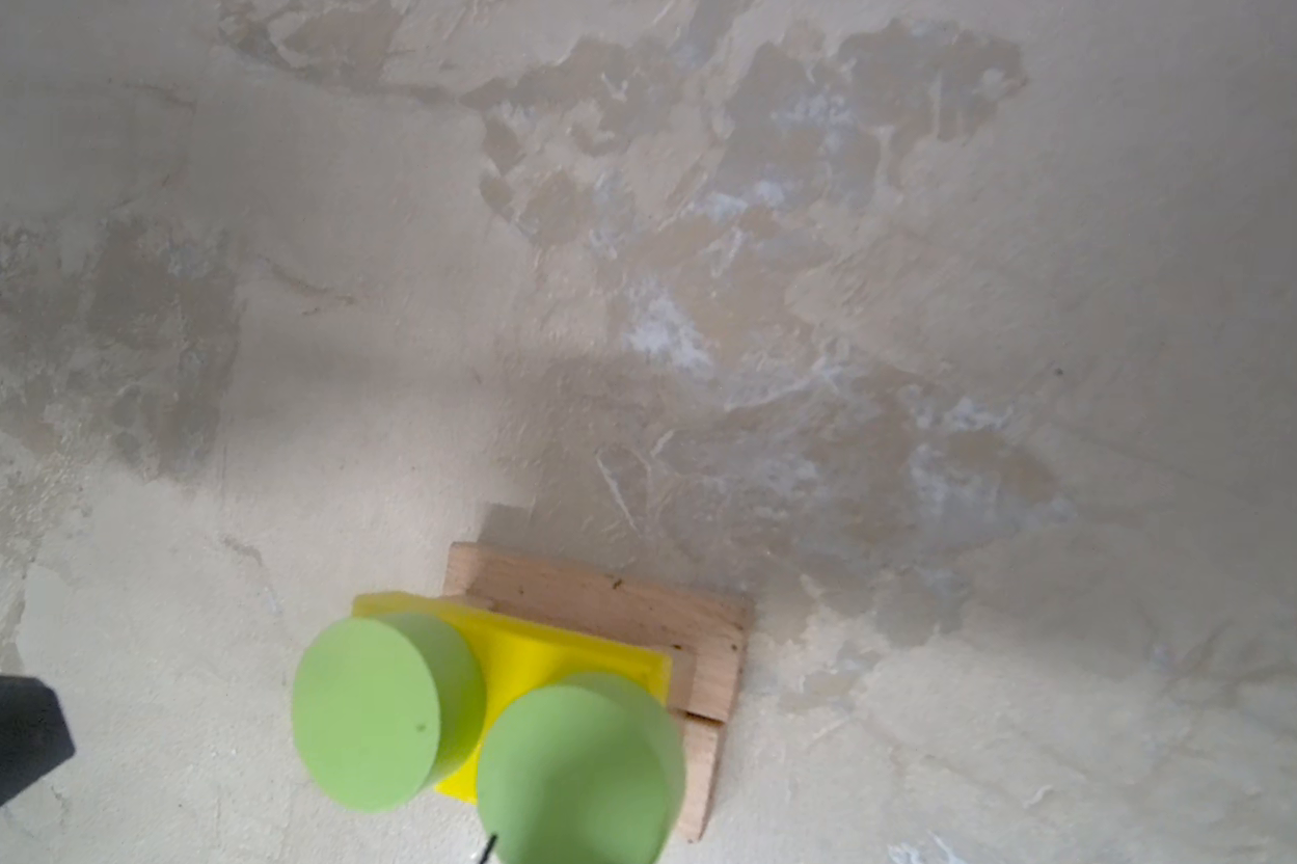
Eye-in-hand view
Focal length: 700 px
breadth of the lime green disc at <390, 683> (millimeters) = 33
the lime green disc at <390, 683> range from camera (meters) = 0.114
